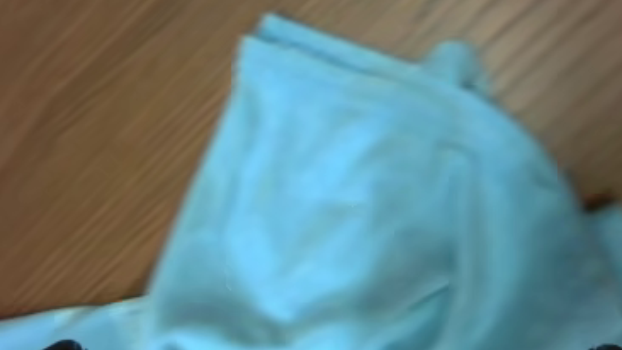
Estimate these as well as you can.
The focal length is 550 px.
Compute the depth of point (109,333) in camera coordinates.
It's 0.30m away.
Compute the depth of point (323,223) in camera coordinates.
It's about 0.26m away.
Let me know the depth of point (575,77).
I'd say 0.21m.
